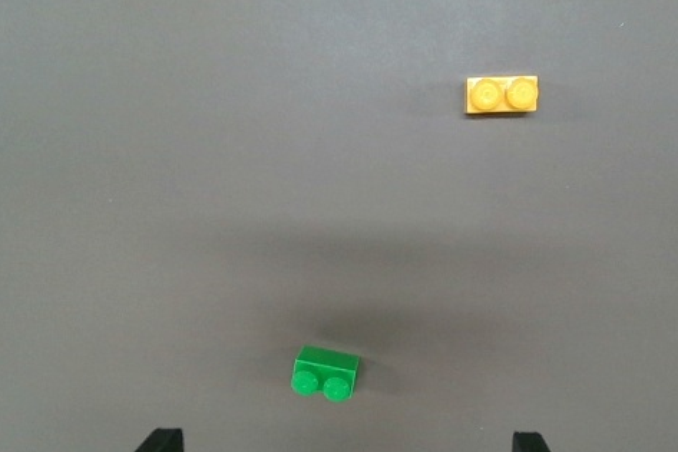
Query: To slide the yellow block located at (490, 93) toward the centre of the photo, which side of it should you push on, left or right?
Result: right
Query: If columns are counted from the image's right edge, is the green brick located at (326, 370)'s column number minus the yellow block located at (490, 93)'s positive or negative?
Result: positive
